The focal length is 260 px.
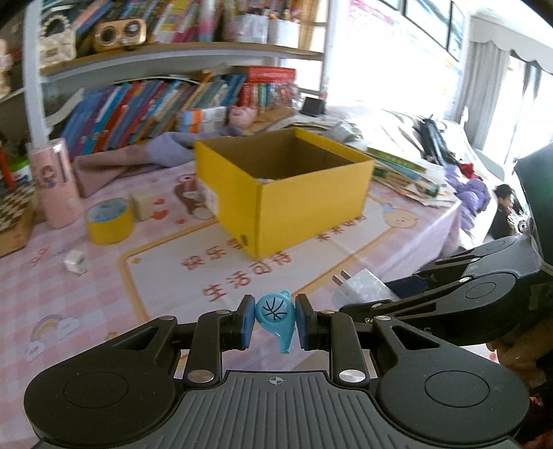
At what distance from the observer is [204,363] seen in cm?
6.6

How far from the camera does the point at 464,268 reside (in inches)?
6.08

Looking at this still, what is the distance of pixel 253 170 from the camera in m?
0.53

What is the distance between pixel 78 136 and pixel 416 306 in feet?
2.65

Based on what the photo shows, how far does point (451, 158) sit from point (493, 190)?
0.58 metres

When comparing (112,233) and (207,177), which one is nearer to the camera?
(112,233)

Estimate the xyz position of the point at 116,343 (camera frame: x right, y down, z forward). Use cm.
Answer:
(-5.4, 3.5, 6.9)

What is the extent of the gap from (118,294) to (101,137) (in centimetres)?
54.1

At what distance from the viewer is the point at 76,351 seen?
0.21m

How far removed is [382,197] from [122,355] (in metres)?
0.59

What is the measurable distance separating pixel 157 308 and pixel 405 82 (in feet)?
7.18

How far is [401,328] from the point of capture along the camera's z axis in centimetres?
8.2

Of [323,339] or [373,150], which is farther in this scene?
[373,150]

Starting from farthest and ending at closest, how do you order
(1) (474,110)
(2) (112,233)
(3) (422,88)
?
(1) (474,110) > (3) (422,88) > (2) (112,233)

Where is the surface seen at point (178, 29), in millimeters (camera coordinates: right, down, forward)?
(-287, -603, 519)

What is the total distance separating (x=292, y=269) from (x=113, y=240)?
288 mm

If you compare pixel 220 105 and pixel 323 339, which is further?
pixel 220 105

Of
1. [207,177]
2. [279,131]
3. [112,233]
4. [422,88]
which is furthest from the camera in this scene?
[422,88]

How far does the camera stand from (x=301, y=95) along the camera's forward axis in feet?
2.95

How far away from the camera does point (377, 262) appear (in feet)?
1.25

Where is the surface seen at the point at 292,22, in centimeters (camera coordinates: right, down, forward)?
(4.6, -70.0, 61.5)

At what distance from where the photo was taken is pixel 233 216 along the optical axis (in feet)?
1.22

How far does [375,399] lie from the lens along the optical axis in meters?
0.05
